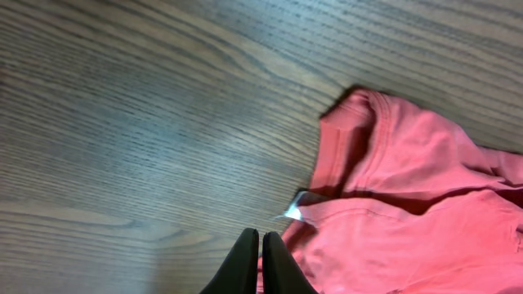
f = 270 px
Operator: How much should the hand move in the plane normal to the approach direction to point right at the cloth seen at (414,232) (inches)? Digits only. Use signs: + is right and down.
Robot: 6.1, 4.8
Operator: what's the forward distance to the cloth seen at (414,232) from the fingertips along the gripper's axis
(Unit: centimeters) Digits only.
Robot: 13.1
